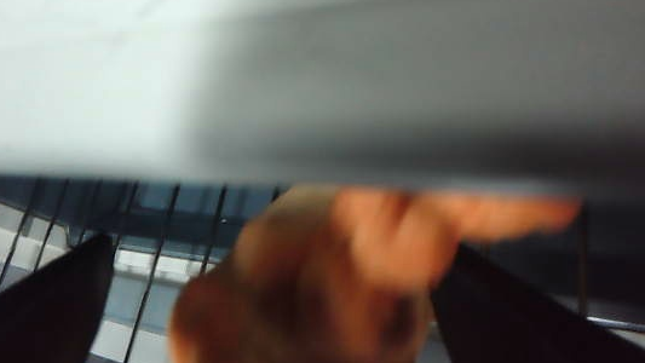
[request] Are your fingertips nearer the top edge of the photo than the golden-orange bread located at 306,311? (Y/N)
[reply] Y.
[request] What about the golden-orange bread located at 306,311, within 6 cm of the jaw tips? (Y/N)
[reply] Y.
